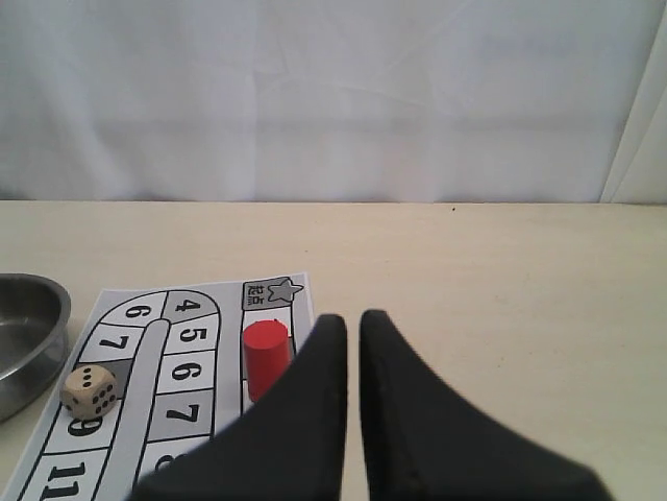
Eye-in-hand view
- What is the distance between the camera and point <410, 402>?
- 7.6 cm
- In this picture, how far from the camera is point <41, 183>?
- 74.4 cm
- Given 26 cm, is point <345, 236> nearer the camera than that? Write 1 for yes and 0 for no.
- 0
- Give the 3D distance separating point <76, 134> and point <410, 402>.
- 74.0 cm
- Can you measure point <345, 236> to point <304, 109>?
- 17.7 cm
